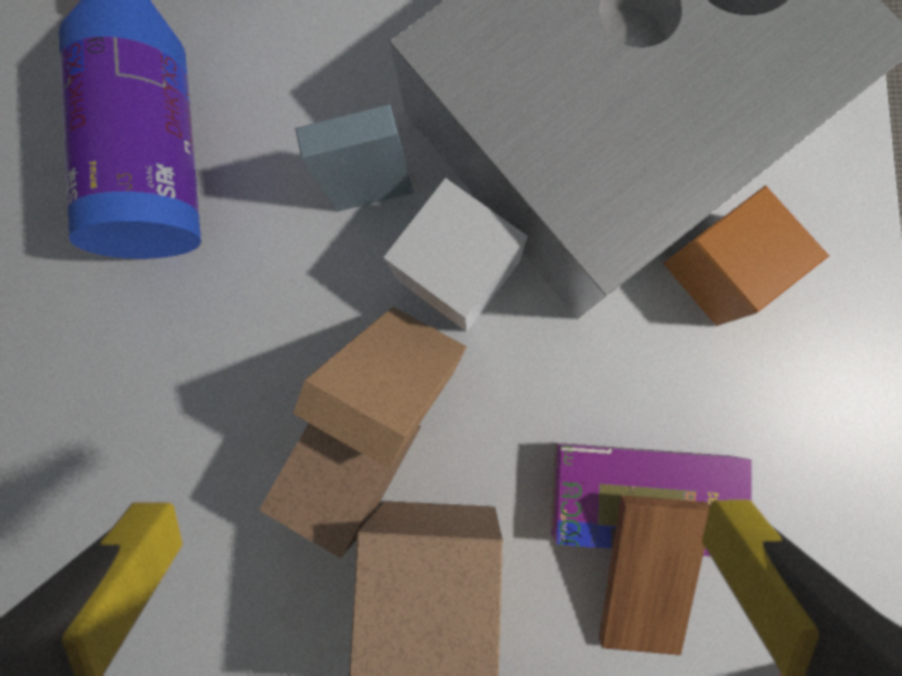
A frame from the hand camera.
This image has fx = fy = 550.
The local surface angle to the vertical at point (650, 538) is 66 degrees.
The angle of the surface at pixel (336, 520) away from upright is 90 degrees.
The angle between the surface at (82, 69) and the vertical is 81 degrees.
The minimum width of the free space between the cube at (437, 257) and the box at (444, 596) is 10cm.
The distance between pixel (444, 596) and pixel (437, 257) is 15cm.
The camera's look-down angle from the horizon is 83 degrees.
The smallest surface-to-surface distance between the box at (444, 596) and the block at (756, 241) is 16cm.
